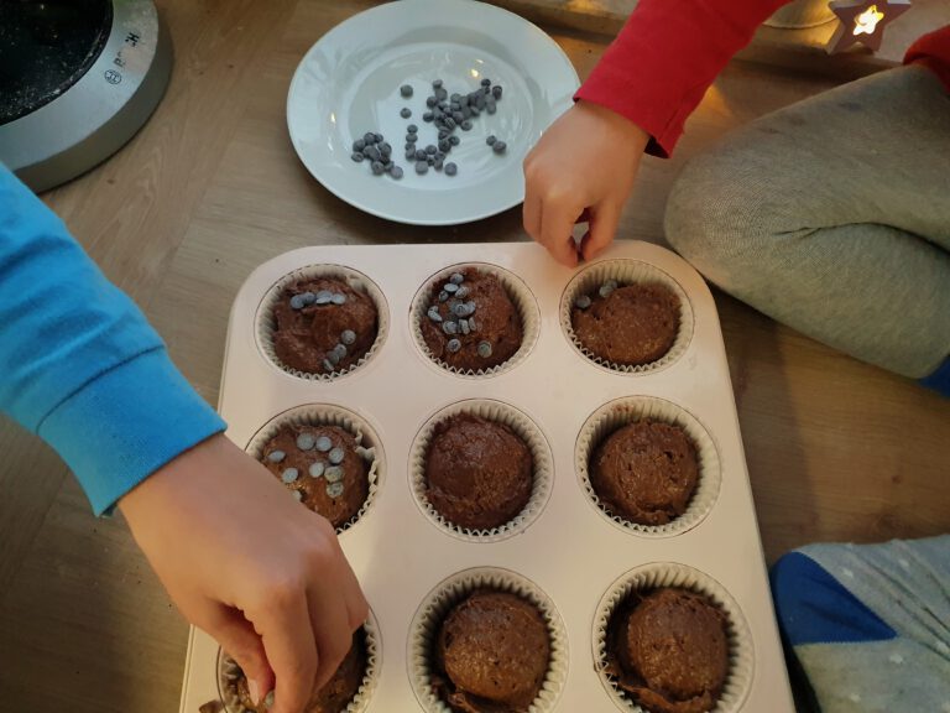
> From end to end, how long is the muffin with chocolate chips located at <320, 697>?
Roughly 6.3 centimeters.
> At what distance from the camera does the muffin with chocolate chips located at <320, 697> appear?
44.1 centimeters, roughly.
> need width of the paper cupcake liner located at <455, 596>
7.2 centimeters or so.
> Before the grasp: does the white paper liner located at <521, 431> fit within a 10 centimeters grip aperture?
Yes.
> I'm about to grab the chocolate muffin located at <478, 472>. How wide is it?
About 5.4 centimeters.
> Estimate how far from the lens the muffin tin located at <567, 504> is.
It's roughly 48.6 centimeters from the lens.
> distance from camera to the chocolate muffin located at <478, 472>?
Estimated at 48.6 centimeters.
